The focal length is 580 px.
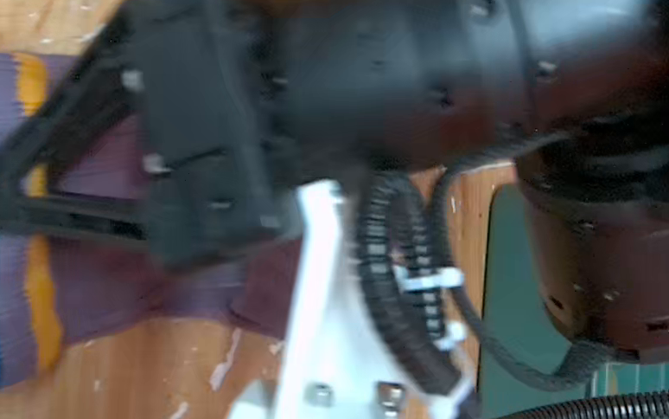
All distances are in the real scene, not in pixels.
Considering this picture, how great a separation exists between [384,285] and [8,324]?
0.395 ft

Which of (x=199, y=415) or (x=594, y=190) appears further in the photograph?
(x=199, y=415)

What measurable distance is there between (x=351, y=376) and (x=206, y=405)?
0.134 meters

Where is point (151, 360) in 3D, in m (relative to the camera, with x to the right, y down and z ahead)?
(-0.074, 0.055, 0.241)

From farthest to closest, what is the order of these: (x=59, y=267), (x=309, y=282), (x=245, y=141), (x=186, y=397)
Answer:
(x=186, y=397) → (x=59, y=267) → (x=309, y=282) → (x=245, y=141)

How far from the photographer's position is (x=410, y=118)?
0.432 ft

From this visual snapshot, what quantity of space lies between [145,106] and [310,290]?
5.5 centimetres

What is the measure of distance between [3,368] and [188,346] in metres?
0.083

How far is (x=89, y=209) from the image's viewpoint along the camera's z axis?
6.15 inches

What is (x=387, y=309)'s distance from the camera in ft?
0.426

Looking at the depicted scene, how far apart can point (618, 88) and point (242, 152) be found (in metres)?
0.087

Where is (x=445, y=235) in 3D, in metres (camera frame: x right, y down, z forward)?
(0.030, 0.006, 0.156)

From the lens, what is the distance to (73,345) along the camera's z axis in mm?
219

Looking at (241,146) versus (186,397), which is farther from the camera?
(186,397)

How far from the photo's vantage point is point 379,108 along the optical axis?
13.0 cm

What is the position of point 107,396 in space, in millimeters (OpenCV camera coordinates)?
(-86, 65, 229)

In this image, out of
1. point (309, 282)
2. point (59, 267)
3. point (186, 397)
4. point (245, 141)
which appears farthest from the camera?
point (186, 397)

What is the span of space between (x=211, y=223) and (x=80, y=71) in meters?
0.065

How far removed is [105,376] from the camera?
0.229m

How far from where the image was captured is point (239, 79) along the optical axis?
113 mm

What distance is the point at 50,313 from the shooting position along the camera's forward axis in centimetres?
19.1

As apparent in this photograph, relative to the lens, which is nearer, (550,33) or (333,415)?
(550,33)

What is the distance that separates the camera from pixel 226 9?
0.115 metres
